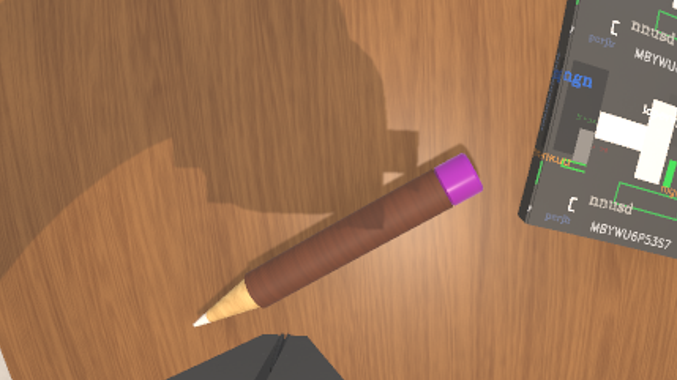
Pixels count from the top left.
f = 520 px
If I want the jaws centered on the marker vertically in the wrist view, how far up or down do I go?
0.7 centimetres up
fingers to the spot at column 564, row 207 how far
13.3 centimetres
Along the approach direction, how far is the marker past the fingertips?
7.9 centimetres
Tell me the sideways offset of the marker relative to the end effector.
1.4 centimetres to the right
